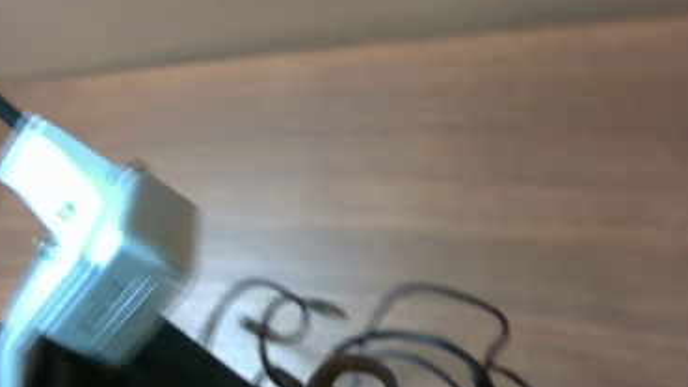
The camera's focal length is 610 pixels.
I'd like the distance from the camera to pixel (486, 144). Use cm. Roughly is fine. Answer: 46 centimetres
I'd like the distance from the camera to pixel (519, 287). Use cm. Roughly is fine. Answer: 40 centimetres
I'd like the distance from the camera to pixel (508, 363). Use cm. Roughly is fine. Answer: 38 centimetres
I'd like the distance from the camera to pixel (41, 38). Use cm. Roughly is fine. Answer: 65 centimetres
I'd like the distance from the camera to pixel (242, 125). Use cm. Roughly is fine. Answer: 56 centimetres
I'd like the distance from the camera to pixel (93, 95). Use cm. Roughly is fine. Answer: 67 centimetres
